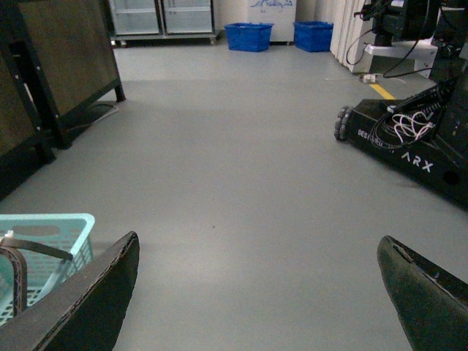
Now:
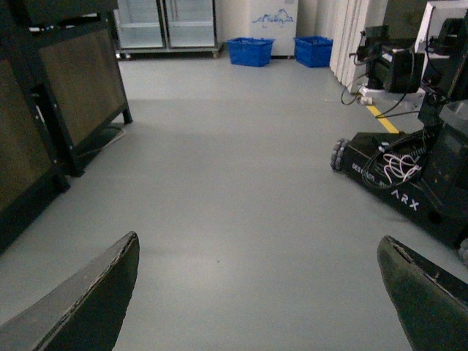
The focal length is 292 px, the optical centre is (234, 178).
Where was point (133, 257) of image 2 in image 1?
on the gripper
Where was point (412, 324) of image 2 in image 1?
on the gripper
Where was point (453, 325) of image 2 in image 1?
on the gripper
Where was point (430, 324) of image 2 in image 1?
on the gripper
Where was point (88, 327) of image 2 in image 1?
on the gripper
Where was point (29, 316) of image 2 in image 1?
on the gripper
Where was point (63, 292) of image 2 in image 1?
on the gripper
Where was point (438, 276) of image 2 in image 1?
on the gripper
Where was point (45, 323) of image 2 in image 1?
on the gripper
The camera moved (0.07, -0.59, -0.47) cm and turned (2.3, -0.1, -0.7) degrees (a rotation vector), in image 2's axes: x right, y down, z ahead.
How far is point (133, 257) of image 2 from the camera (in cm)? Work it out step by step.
Match in image 1: it moves with the camera, so can't triangulate
Depth by eye ≈ 9.4 cm
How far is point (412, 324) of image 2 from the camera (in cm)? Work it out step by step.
Match in image 1: it moves with the camera, so can't triangulate
Depth by eye ≈ 8.3 cm
